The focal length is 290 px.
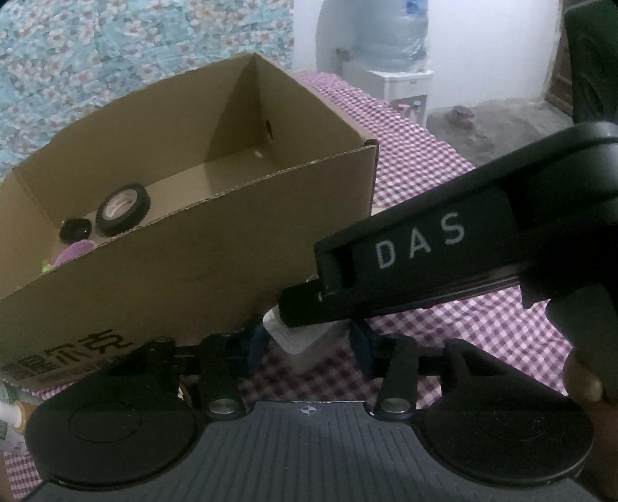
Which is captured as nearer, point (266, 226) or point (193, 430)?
point (193, 430)

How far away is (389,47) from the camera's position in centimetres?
71.9

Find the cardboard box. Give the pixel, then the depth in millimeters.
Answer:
[193, 270], 120 millimeters

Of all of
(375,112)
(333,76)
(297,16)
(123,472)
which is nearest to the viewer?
(123,472)

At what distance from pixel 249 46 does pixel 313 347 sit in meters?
0.92

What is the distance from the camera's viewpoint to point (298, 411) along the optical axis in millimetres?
62

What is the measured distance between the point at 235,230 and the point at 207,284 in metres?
0.04

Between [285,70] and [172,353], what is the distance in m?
0.19

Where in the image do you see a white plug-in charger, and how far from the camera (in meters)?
[305, 342], 0.128 meters

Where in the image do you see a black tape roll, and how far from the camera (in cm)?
(123,209), 25.0 cm

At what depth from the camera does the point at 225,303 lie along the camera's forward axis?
149 millimetres

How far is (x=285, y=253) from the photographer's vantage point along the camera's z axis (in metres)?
0.14

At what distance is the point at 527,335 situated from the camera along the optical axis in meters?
0.16

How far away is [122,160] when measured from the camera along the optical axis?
245 mm

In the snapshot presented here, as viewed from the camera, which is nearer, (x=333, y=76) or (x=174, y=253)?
(x=174, y=253)

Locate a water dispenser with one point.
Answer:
(398,58)

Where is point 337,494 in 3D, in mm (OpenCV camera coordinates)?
(5, 41, 37)

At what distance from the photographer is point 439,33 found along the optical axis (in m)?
0.92

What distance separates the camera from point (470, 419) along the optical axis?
5.1 cm

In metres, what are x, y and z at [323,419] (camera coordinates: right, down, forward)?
(0.003, 0.037, 0.058)

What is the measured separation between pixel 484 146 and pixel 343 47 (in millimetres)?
761
